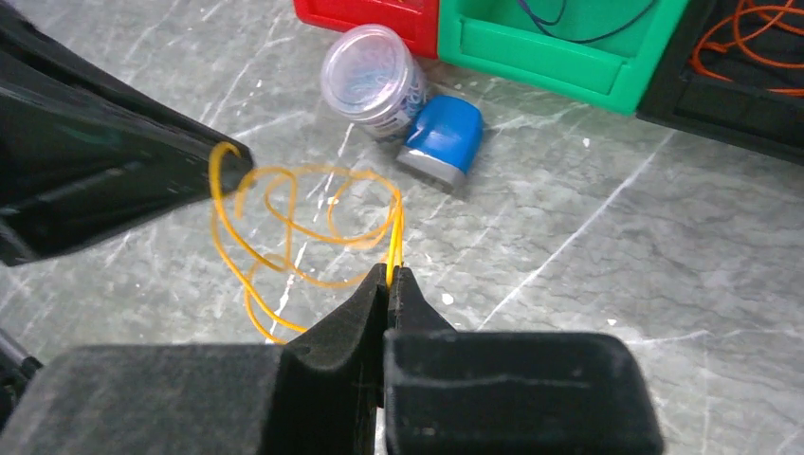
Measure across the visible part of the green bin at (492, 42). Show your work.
Actual size ~ 12.1 cm
Edge pixels: (439, 57), (660, 57)
Apparent size = 660 - 439 = 221 px
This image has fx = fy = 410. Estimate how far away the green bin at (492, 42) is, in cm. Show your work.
Distance = focal length * actual size / apparent size = 410 * 12.1 / 221 = 22.4 cm
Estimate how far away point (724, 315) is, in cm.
21.8
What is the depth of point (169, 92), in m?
0.38
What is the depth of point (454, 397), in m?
0.03
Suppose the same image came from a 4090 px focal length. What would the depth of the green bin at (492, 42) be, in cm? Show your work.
Distance = focal length * actual size / apparent size = 4090 * 12.1 / 221 = 223.9 cm
